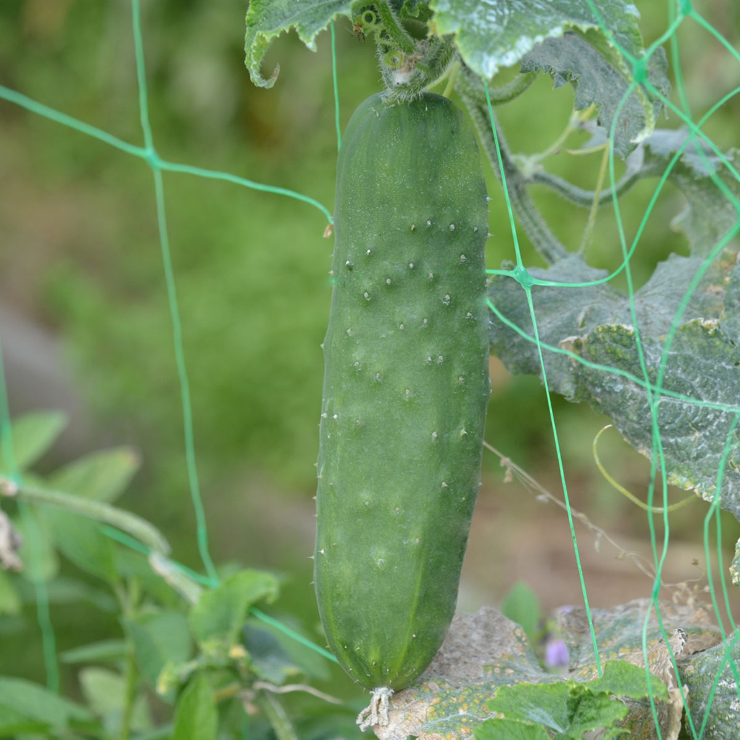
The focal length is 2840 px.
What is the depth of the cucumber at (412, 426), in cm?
79.2
